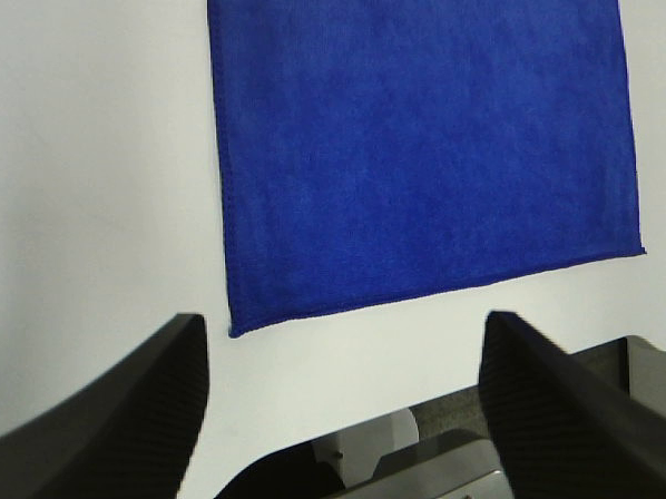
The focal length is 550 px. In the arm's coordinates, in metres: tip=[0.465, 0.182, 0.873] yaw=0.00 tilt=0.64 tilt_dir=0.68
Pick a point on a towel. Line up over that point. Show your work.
Towel: at (425, 133)
Where the gripper would land: (179, 284)
Offset right in the picture: about 0.142 m
Offset up in the picture: about 0.081 m
Picture right, in the arm's axes = (cos(yaw), sin(yaw)) = (cos(0.00), sin(0.00)) = (1.000, 0.000)
Picture up, in the arm's axes = (-sin(yaw), cos(yaw)) = (0.000, 1.000)
Move = offset right * picture right + offset up * picture up = 0.142 * (1.000, 0.000) + 0.081 * (0.000, 1.000) = (0.142, 0.081) m
Goal = tip + move = (0.465, 0.182) + (0.142, 0.081) = (0.607, 0.263) m
Length of the move = sqrt(0.142^2 + 0.081^2) = 0.163 m
Lined up before moving (within 0.02 m)? 0.163 >= 0.02, so no
